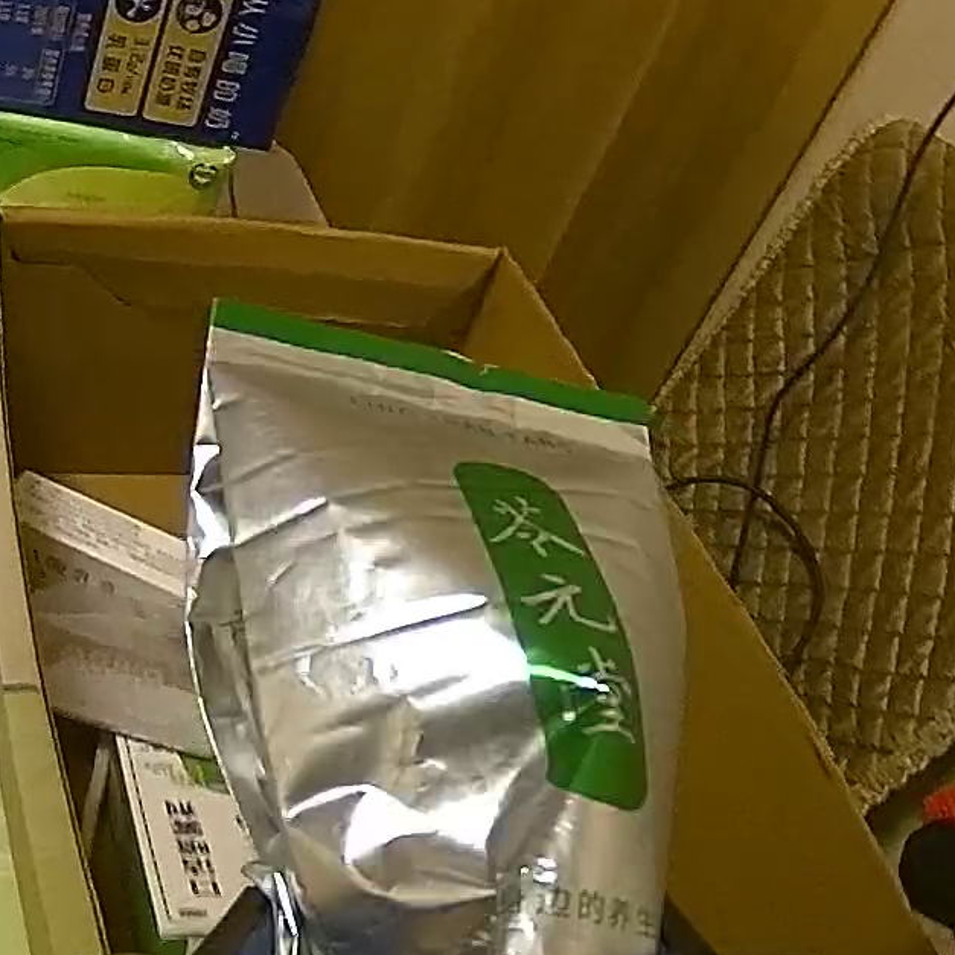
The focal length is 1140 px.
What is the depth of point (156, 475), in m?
0.48
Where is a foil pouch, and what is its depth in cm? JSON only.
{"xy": [437, 643], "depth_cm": 14.0}
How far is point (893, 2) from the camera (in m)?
0.80
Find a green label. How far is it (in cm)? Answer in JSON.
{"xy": [581, 670], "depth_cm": 14.0}
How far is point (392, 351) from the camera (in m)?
0.17
